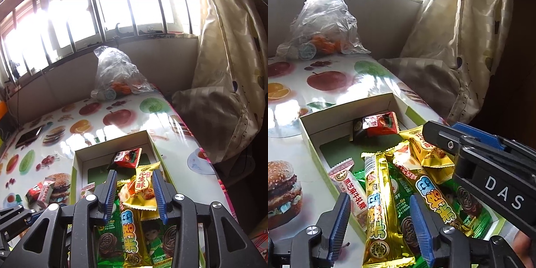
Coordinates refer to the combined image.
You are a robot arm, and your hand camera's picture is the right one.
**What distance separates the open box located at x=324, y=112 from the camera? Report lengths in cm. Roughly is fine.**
I'd say 20 cm.

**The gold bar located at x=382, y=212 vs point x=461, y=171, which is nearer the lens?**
Should be point x=461, y=171.

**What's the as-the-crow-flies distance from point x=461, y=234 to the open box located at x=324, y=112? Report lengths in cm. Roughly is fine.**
Estimated: 19 cm.

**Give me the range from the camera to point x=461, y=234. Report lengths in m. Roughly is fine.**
0.07 m or so.

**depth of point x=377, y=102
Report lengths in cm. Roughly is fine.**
Estimated at 26 cm.

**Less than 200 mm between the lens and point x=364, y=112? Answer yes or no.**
no

